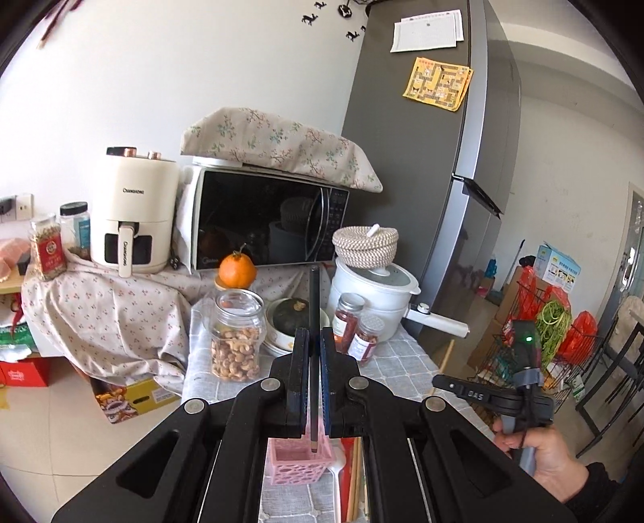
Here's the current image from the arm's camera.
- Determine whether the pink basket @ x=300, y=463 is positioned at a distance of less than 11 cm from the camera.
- No
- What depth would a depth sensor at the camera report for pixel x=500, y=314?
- 101 cm
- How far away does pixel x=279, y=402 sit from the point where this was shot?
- 8 cm
